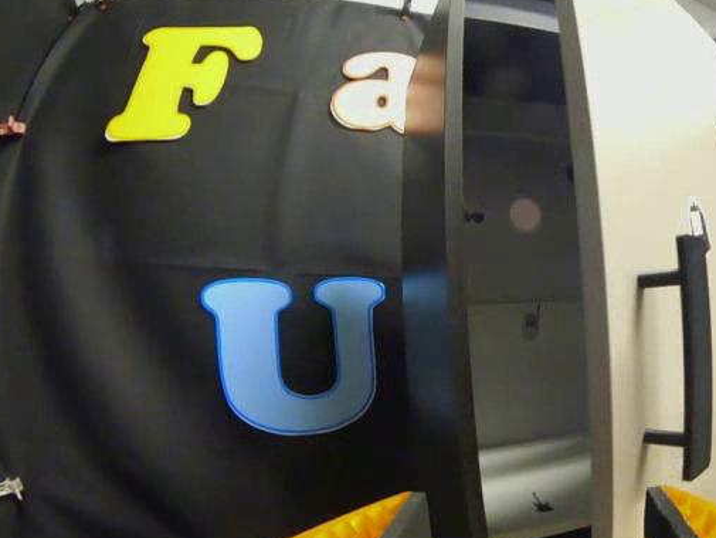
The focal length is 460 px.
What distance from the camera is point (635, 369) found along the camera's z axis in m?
0.182

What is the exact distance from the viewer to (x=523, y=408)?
2.001ft

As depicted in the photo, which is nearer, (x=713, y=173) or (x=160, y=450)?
(x=713, y=173)

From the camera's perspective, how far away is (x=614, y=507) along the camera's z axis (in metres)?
0.162

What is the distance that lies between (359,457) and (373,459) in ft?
0.087

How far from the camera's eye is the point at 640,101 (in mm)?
218

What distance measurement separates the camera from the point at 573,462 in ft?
1.616

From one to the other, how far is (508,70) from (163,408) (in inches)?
32.76

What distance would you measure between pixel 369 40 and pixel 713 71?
0.790 m

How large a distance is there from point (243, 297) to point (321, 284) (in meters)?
0.142

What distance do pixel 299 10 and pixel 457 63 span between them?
2.550 feet

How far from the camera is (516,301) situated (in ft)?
2.064

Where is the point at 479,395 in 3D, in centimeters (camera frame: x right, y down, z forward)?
(16.7, 20.7, 61.1)

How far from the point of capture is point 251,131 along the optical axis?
843mm

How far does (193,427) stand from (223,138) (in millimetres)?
588

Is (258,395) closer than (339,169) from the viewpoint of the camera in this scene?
Yes

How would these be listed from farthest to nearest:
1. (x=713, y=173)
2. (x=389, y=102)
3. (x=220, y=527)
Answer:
(x=389, y=102) > (x=220, y=527) > (x=713, y=173)

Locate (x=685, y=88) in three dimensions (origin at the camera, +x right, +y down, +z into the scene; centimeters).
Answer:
(24.6, -17.4, 26.7)

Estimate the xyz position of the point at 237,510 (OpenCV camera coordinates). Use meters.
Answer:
(-0.272, 0.488, 0.730)

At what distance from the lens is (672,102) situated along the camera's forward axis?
0.803 ft

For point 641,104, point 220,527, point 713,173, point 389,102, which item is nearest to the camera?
point 641,104

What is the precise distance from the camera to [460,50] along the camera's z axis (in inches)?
14.61

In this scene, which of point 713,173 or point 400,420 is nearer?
point 713,173
